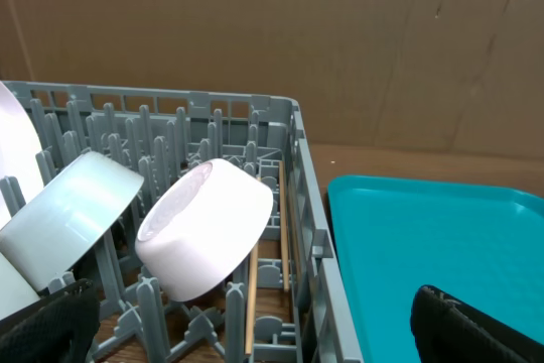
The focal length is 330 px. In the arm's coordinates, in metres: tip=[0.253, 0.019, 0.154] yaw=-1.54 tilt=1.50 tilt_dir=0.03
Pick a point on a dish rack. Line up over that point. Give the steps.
Dish rack: pixel (147, 132)
Where the gripper would land: below the picture
Error right in the picture ~ -0.160 m
Error up in the picture ~ 0.399 m
Picture right, in the arm's axes = (cos(yaw), sin(yaw)) = (cos(-1.54), sin(-1.54)) = (0.031, -1.000)
Picture up, in the arm's axes = (-sin(yaw), cos(yaw)) = (1.000, 0.031)
Move = error right * picture right + error up * picture up = -0.160 * (0.031, -1.000) + 0.399 * (1.000, 0.031) = (0.394, 0.172) m
Goal = tip + move = (0.253, 0.019) + (0.394, 0.172) = (0.647, 0.191) m
Length of the move = sqrt(0.394**2 + 0.172**2) = 0.430 m
Lined up before moving (within 0.02 m)? 0.430 >= 0.02, so no
